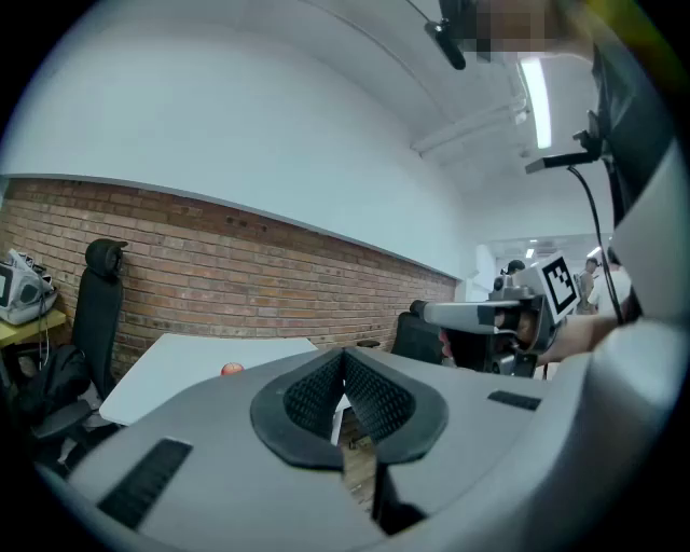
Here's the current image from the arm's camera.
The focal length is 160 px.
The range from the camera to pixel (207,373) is 0.403 meters.
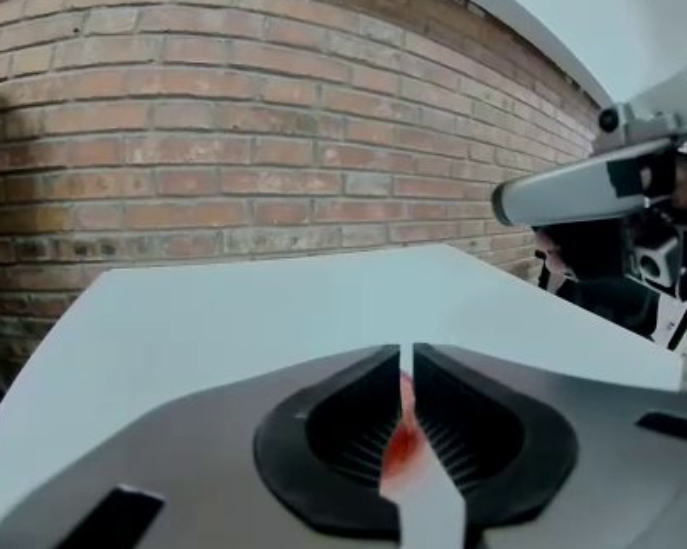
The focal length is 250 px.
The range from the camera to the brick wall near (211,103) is 0.375 meters.
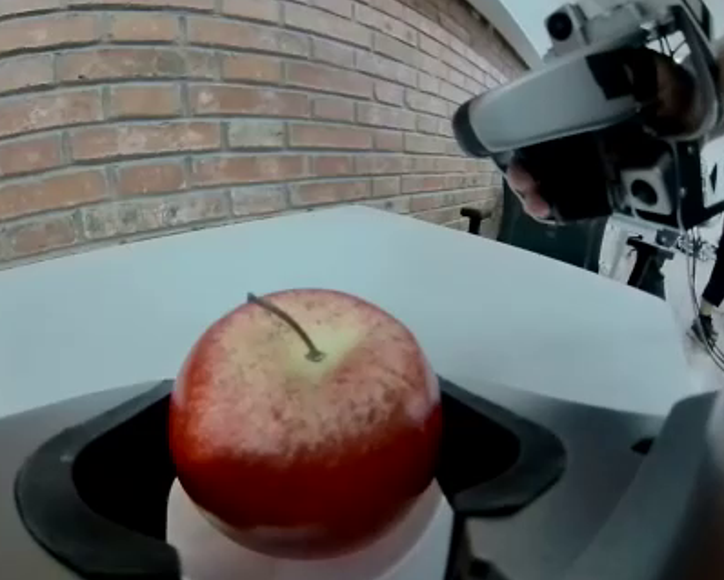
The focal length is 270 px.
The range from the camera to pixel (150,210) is 0.319 meters.
